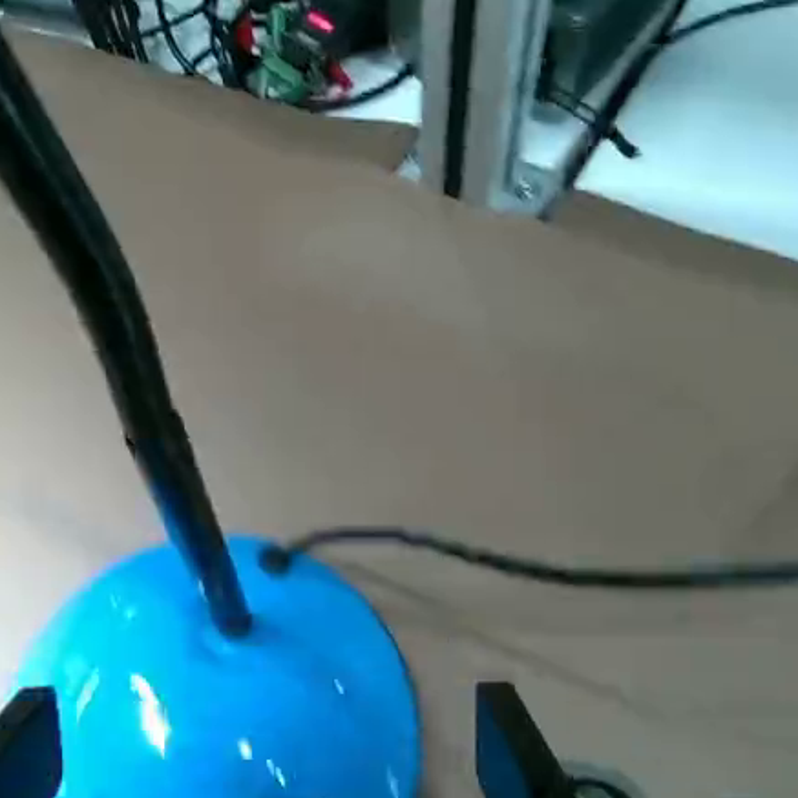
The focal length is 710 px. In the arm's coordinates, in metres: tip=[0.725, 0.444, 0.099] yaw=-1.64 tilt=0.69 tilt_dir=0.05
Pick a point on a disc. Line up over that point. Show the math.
Disc: at (229, 709)
Spot straight below the gripper: (309, 745)
Offset right in the picture ≈ -0.025 m
Offset up in the picture ≈ 0.010 m
Picture right, in the arm's axes = (cos(yaw), sin(yaw)) = (cos(-1.64), sin(-1.64)) = (-0.069, -0.998)
Picture up, in the arm's axes = (-sin(yaw), cos(yaw)) = (0.998, -0.069)
Move = offset right × picture right + offset up × picture up = -0.025 × (-0.069, -0.998) + 0.010 × (0.998, -0.069) = (0.012, 0.024) m
Goal = tip + move = (0.725, 0.444) + (0.012, 0.024) = (0.737, 0.468) m
Distance to move = √(0.012² + 0.024²) = 0.027 m
Lined up before moving (within 0.02 m)? 0.027 ≥ 0.02, so no
